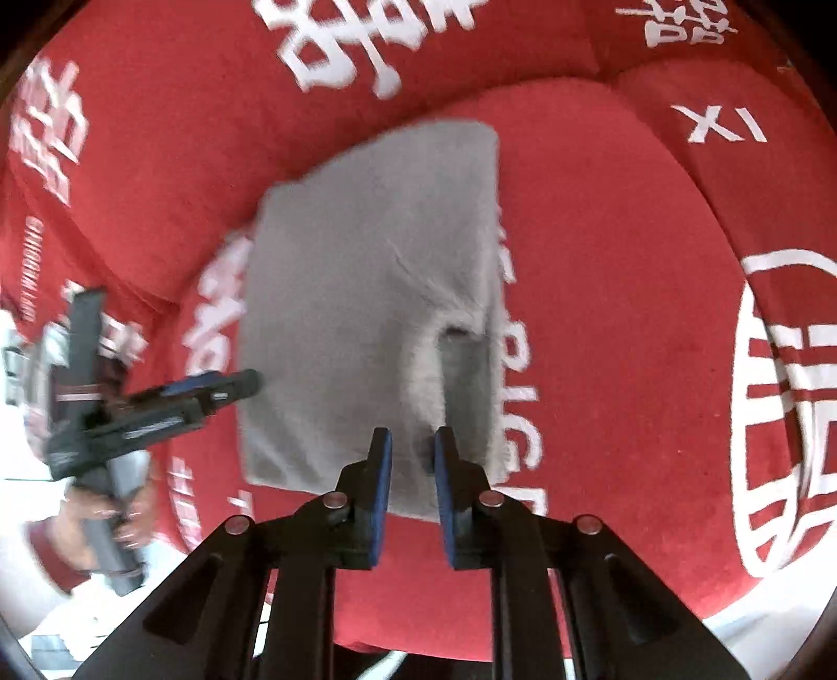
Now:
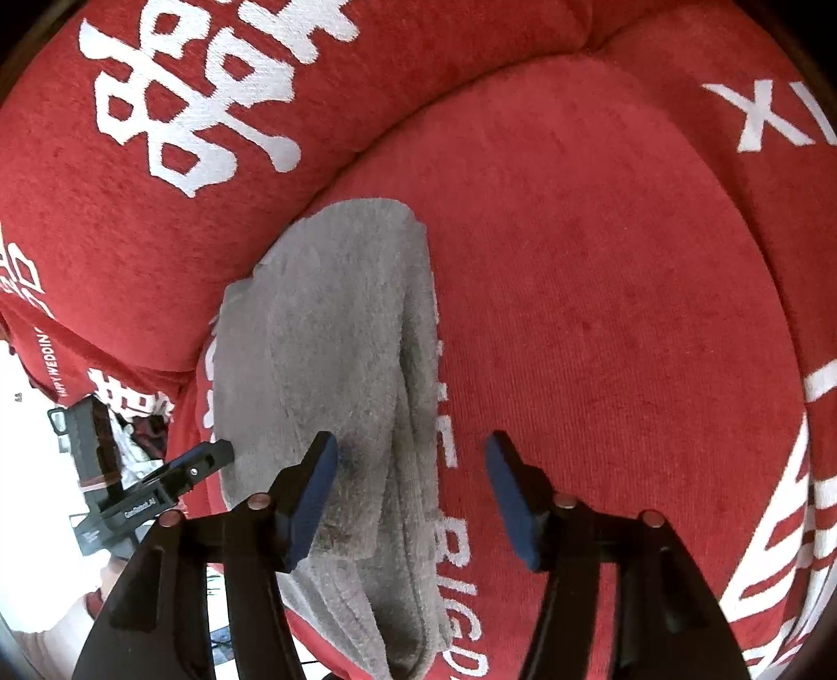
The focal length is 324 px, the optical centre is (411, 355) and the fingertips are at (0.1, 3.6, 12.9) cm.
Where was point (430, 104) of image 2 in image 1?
[487, 90]
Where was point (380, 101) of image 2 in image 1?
[463, 74]
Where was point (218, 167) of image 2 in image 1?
[339, 73]
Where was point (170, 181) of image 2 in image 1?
[293, 70]
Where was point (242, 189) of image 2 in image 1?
[344, 98]
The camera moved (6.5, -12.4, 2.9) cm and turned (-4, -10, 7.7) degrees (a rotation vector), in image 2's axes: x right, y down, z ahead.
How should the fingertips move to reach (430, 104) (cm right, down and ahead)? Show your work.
In image 1: (487, 90)
Lens distortion: too large to triangulate
Estimated depth ≈ 17.9 cm
Right of the camera ≈ 1.3 cm
Down from the camera ≈ -18.0 cm
From the fingertips = (right, down, depth) − fingertips = (1.3, -18.0, 17.9) − (0.1, 3.6, 12.9) = (1.2, -21.6, 5.0) cm
Between the fingers? no
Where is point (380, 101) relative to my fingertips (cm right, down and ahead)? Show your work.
In image 1: (463, 74)
Lens distortion: too large to triangulate
Estimated depth ≈ 15.2 cm
Right of the camera ≈ -2.0 cm
Down from the camera ≈ -15.6 cm
From the fingertips = (right, down, depth) − fingertips = (-2.0, -15.6, 15.2) − (0.1, 3.6, 12.9) = (-2.1, -19.2, 2.3) cm
Between the fingers? no
